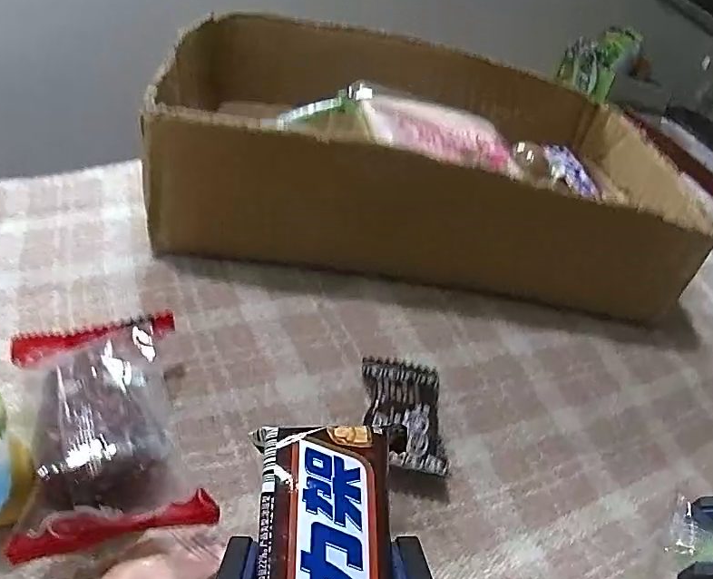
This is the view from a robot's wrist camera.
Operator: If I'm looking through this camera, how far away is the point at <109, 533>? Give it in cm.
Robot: 11.8 cm
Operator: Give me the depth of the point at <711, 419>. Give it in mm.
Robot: 224 mm
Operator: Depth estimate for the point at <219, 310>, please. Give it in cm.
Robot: 20.5 cm
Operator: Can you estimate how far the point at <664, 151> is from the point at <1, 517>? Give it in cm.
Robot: 96.8 cm
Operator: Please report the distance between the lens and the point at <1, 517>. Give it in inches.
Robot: 4.3 in
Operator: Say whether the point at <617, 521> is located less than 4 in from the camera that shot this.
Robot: No
